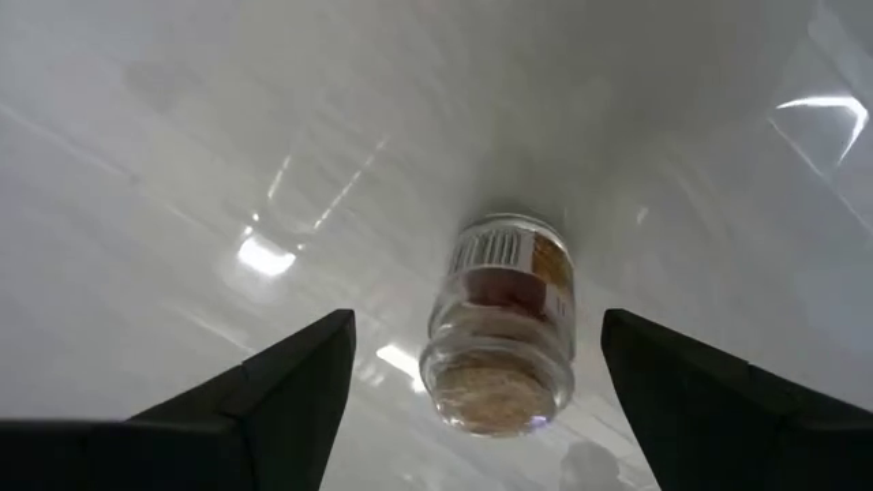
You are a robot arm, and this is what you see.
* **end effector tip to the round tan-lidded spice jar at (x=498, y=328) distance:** 0.005m
